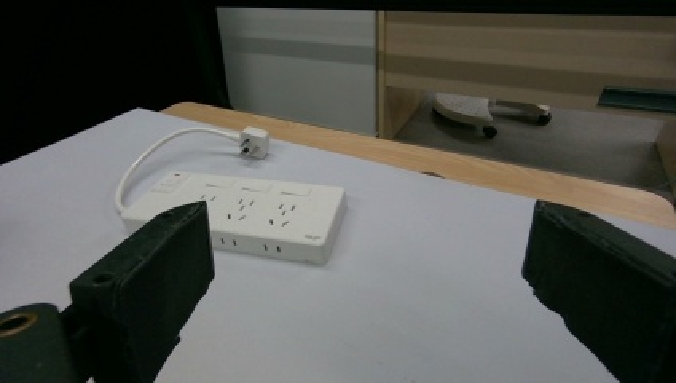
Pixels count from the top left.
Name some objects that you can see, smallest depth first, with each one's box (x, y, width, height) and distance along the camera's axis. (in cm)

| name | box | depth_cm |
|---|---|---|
| white power strip | [121, 171, 225, 94] | 31.8 |
| office chair base | [494, 99, 58, 27] | 178.2 |

